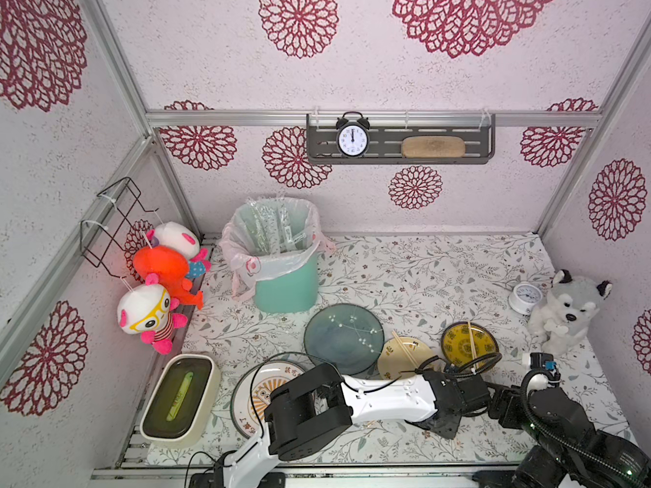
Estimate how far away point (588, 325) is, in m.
0.955
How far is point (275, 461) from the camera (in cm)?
58.1
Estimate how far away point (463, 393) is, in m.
0.661
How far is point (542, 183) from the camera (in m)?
1.132
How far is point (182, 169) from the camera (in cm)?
107.6
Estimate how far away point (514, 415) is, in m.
0.653
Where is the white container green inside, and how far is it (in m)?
(181, 378), 0.866 m
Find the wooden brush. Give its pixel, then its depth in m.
(411, 147), 0.926 m
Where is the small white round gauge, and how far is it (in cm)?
(525, 295), 103.1 cm
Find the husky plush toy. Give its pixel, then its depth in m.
(561, 320), 0.861 m
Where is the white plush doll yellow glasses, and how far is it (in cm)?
(157, 321), 83.6 cm
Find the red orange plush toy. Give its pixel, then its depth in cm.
(158, 262), 91.3 cm
